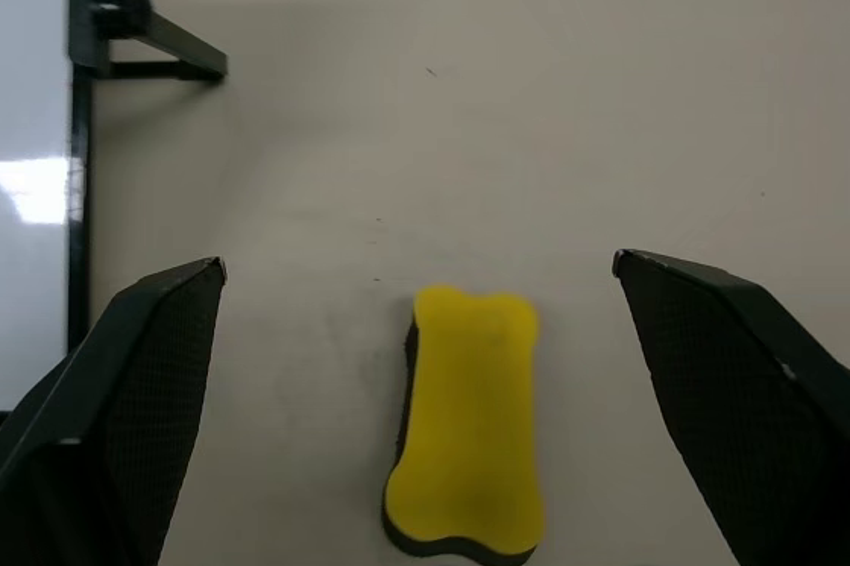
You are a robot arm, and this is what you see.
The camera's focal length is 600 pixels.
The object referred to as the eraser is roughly 7 centimeters long.
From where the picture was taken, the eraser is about 16 centimeters away.
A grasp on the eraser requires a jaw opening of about 4 centimeters.
